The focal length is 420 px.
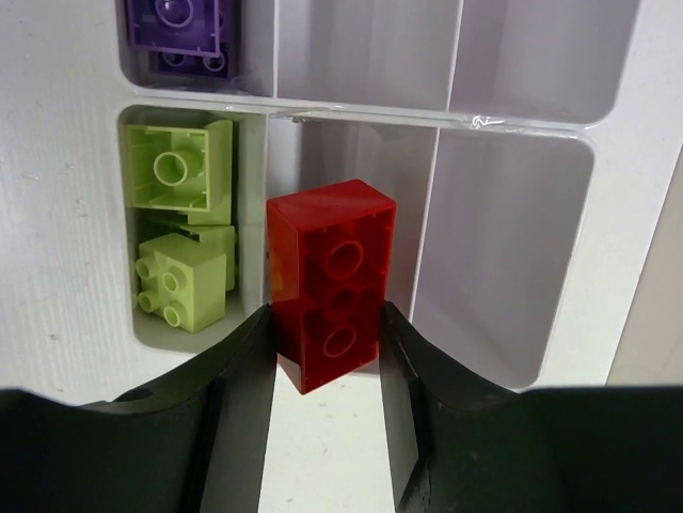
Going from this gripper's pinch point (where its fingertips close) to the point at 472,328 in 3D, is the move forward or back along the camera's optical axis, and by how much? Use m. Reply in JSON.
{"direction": "forward", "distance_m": 0.036}

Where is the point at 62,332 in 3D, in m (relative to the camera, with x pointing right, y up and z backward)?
(-0.147, -0.038, -0.219)

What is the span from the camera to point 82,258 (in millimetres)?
211

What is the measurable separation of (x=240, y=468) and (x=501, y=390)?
0.059 m

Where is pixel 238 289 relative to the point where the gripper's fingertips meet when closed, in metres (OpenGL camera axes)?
(-0.044, 0.005, -0.050)

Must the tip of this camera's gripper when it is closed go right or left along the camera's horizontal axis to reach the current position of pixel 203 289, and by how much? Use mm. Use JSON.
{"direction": "left", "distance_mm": 52}

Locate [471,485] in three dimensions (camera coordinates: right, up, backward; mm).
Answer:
(16, -28, -52)

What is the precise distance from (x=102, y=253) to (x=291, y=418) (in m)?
0.162

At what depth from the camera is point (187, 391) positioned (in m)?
0.077

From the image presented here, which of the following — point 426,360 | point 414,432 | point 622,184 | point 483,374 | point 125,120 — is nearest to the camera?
point 414,432

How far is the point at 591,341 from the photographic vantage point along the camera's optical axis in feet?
1.258

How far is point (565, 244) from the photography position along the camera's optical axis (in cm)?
14.5

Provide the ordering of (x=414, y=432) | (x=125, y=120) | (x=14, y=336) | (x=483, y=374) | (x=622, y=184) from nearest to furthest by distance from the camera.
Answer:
(x=414, y=432)
(x=125, y=120)
(x=483, y=374)
(x=14, y=336)
(x=622, y=184)

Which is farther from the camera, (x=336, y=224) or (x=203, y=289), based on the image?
(x=203, y=289)

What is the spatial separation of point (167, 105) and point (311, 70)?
0.104 metres

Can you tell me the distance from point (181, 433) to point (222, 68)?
15.8cm

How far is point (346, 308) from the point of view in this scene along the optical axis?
132 mm

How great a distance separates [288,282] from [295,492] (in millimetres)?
256

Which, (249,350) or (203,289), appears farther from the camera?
(203,289)

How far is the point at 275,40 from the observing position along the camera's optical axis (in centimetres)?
12.9

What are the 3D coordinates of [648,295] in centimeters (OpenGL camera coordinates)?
(27.4, -3.2, -37.5)

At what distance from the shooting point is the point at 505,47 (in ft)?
0.540

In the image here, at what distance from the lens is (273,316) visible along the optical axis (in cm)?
13.6

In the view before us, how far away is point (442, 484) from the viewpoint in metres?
0.062

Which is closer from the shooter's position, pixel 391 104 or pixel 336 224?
pixel 336 224

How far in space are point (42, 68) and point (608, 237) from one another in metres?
0.393

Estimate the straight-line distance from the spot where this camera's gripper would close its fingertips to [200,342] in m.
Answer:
0.060
